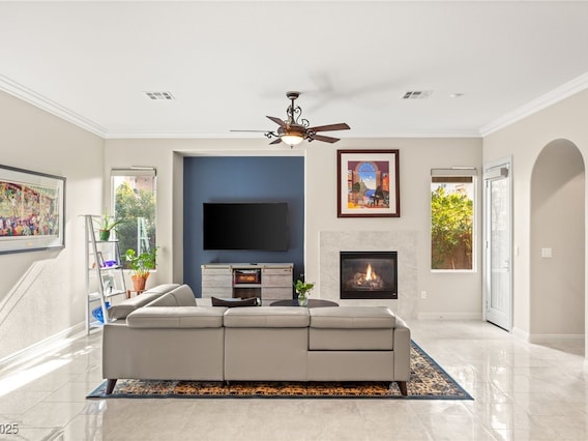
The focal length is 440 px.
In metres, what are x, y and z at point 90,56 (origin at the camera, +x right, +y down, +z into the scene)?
(-1.76, -1.42, 3.84)

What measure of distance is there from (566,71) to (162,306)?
14.5 ft

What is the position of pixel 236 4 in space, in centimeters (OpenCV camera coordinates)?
(-38, -144, 295)

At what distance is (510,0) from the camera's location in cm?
290

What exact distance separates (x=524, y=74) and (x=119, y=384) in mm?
4766

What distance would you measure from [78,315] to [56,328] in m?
0.55

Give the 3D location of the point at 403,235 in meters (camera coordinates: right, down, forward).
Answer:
(1.69, 0.23, 6.90)

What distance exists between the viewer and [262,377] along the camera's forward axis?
144 inches

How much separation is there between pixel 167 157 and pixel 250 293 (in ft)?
8.36

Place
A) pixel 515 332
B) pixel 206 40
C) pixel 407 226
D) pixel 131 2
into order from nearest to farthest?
pixel 131 2 → pixel 206 40 → pixel 515 332 → pixel 407 226

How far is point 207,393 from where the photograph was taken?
365 centimetres

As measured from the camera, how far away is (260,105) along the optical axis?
5.38 m

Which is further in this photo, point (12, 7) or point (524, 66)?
point (524, 66)

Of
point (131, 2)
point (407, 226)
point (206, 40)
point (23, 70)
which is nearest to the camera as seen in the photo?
point (131, 2)

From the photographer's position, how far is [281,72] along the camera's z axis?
425 centimetres

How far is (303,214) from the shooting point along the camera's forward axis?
771 centimetres

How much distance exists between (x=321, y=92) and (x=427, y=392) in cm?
317

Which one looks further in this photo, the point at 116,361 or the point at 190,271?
the point at 190,271

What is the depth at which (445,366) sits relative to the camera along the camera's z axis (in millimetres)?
4449

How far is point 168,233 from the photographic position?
22.8ft

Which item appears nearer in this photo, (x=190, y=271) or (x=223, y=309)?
(x=223, y=309)

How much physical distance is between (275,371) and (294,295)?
364cm

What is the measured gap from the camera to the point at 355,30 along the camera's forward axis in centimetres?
335
